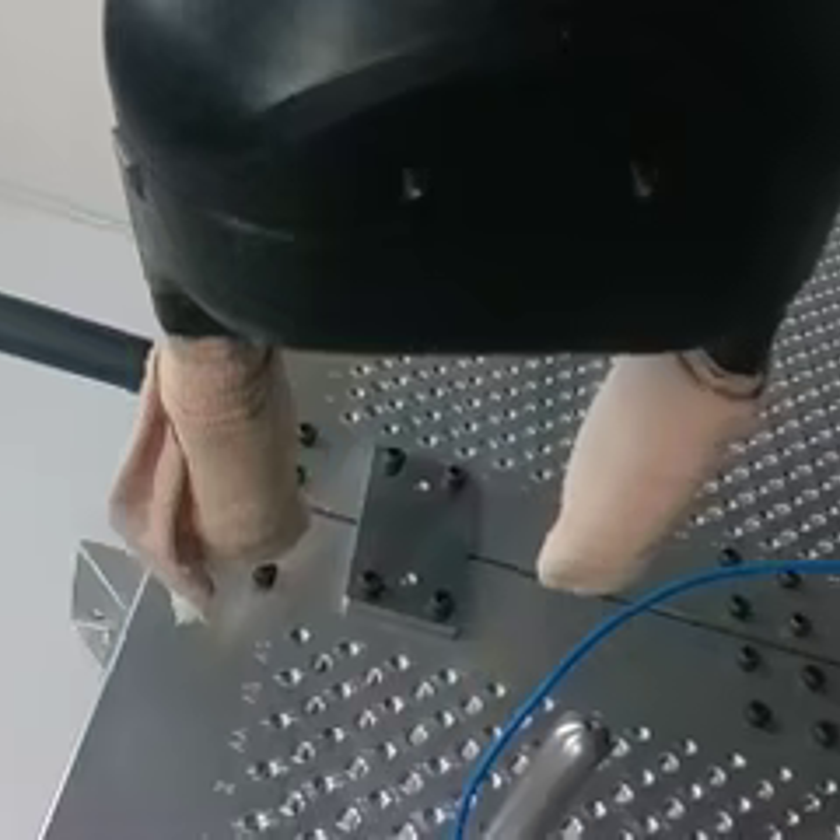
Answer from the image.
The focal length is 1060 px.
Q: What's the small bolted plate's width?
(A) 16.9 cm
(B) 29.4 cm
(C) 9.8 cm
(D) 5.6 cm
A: D
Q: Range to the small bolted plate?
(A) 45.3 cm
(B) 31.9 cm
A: A
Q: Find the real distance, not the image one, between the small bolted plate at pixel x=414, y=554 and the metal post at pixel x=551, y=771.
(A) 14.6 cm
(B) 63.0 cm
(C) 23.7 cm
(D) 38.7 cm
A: C
